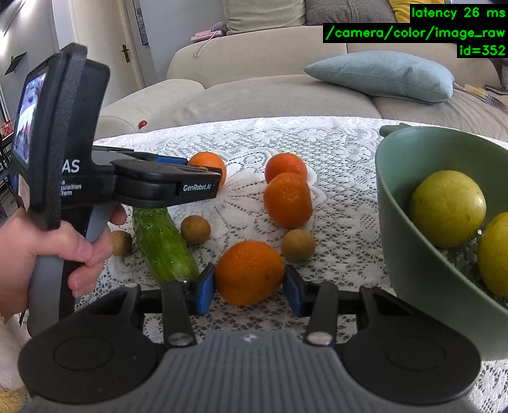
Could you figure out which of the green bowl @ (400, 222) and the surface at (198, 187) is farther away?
the surface at (198, 187)

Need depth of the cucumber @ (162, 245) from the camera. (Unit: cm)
16.4 cm, roughly.

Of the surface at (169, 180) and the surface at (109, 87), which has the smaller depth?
I'd say the surface at (169, 180).

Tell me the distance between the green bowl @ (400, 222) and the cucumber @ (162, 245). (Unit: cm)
approx 15.1 cm

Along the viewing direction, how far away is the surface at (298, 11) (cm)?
The depth is 87.7 cm.

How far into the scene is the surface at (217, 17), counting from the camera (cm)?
I'd say 102.9 cm.

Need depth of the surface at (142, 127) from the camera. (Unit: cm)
That's 72.0 cm.

